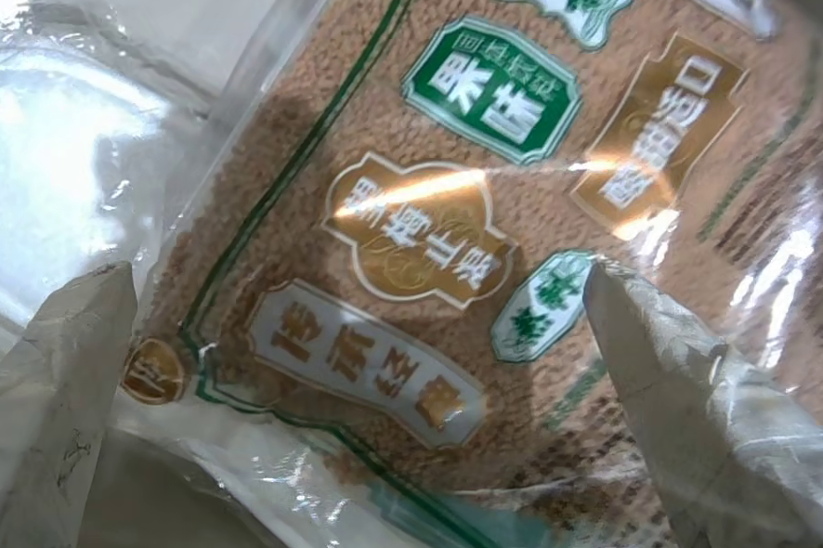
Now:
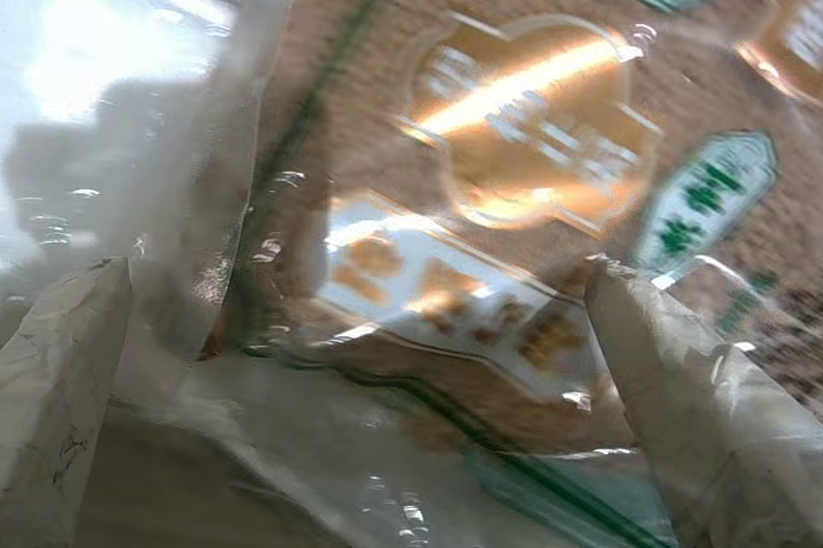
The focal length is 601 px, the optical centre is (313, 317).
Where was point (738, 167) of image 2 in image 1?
[575, 276]
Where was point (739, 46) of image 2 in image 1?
[569, 192]
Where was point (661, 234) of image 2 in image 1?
[516, 320]
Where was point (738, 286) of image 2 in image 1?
[574, 363]
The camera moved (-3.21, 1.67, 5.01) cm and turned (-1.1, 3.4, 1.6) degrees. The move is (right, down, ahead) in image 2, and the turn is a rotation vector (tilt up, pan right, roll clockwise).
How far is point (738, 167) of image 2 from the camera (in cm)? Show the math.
Same point in image 1: (575, 276)
Lens distortion: small
Without the rotation = (575, 276) rotated by (1.1, -3.4, -1.6) degrees = (533, 259)
Disparity in x = 533 - 738 = -205 px
Pixels from centre = 533 - 313 = 220 px
Depth = (focal length · move right - pixels from centre · move ahead) / disparity = (601 · (-3.21) - 220 · 5.01) / (-205) = (-1929.21 - 1102.2) / (-205) = -3031.41 / (-205) = 14.8 cm
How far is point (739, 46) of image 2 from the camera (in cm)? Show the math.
Same point in image 1: (569, 192)
Lens distortion: small
Without the rotation = (569, 192) rotated by (1.1, -3.4, -1.6) degrees = (525, 176)
Disparity in x = 525 - 739 = -214 px
Pixels from centre = 525 - 313 = 212 px
Depth = (focal length · move right - pixels from centre · move ahead) / disparity = (601 · (-3.21) - 212 · 5.01) / (-214) = (-1929.21 - 1062.12) / (-214) = -2991.33 / (-214) = 14.0 cm
